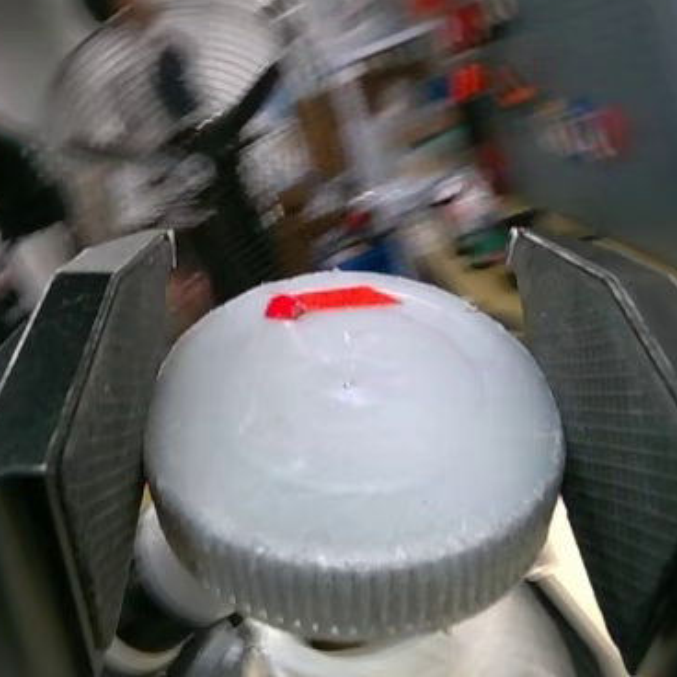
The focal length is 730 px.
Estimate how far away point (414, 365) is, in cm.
8.4
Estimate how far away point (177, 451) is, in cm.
7.9
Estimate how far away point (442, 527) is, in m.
0.069
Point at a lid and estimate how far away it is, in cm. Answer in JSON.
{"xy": [354, 475], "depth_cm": 7.3}
